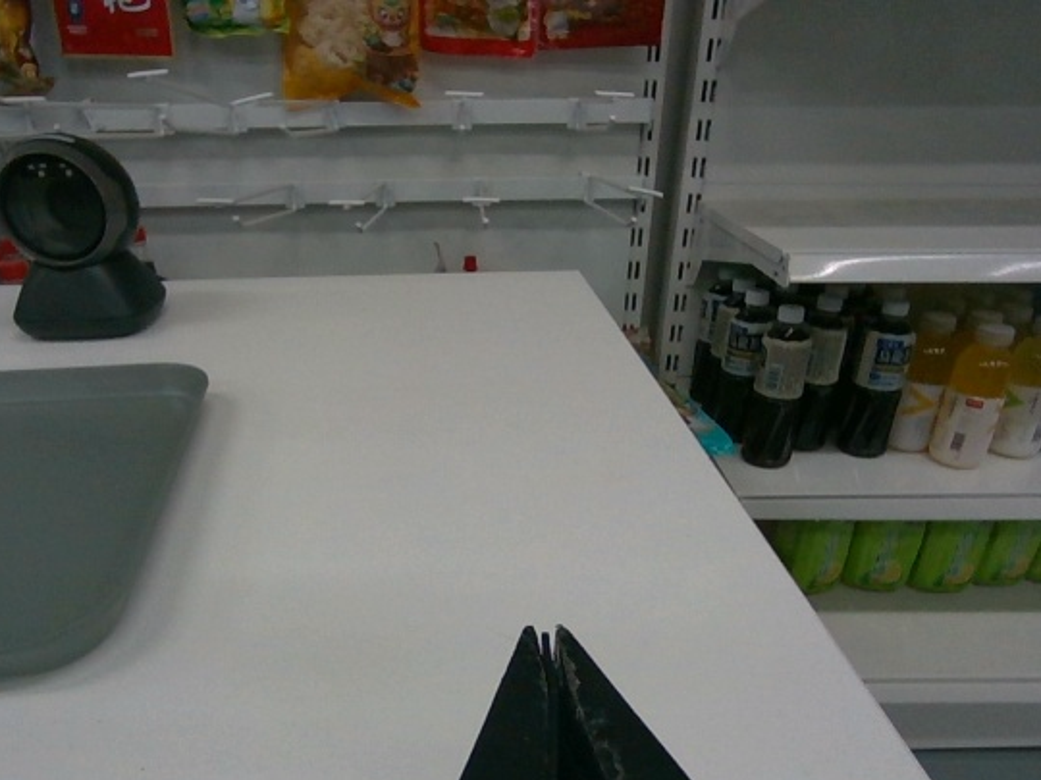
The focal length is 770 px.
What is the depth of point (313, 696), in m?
0.26
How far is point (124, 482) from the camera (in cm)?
37.2
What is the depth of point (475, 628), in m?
0.28
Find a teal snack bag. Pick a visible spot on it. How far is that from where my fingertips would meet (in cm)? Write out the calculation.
Where the fingertips would meet: pixel (534, 651), depth ≈ 10.1 cm
Teal snack bag: pixel (953, 544), depth ≈ 115.6 cm
Forward = object depth - fingertip depth = 115.6 - 10.1 = 105.5 cm
Right of the fingertips ≈ 73.5 cm
Down from the fingertips ≈ 7.8 cm
Straight-line distance = √(forward² + right² + down²) = √(105.5² + 73.5² + 7.8²) = 128.8 cm
